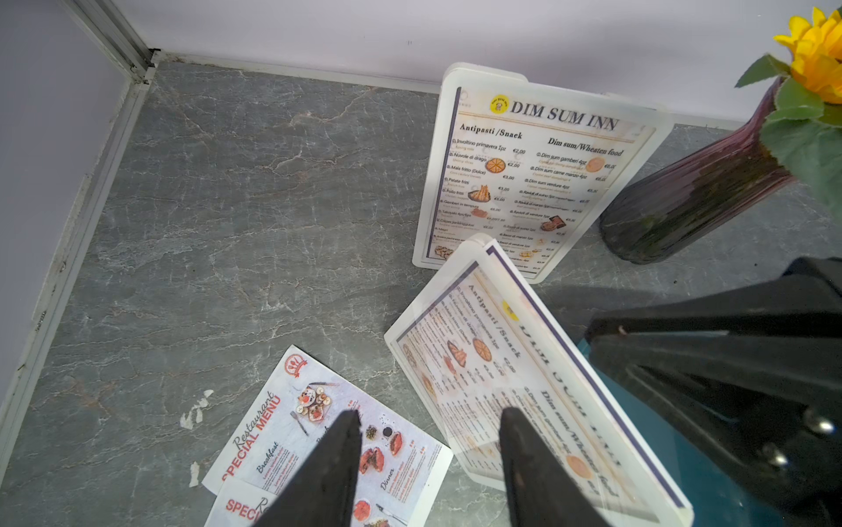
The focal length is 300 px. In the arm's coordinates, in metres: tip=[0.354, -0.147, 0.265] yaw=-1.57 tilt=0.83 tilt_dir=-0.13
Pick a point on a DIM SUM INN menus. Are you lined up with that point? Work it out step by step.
DIM SUM INN menus: at (537, 182)
Where the gripper would land, going straight down: (393, 391)
Gap right in the picture ≈ 0.114 m
Gap up in the picture ≈ 0.162 m
Picture right, in the arm's axes = (cos(yaw), sin(yaw)) = (cos(-1.57), sin(-1.57)) = (0.001, -1.000)
Picture up, in the arm's axes = (-sin(yaw), cos(yaw)) = (1.000, 0.001)
Move = gap right × picture right + gap up × picture up = 0.114 × (0.001, -1.000) + 0.162 × (1.000, 0.001) = (0.162, -0.114) m
Target = tip + move = (0.354, -0.147) + (0.162, -0.114) = (0.516, -0.261) m
Length of the move = √(0.162² + (-0.114)²) = 0.198 m
Lined up (within 0.02 m)? 0.198 ≥ 0.02, so no
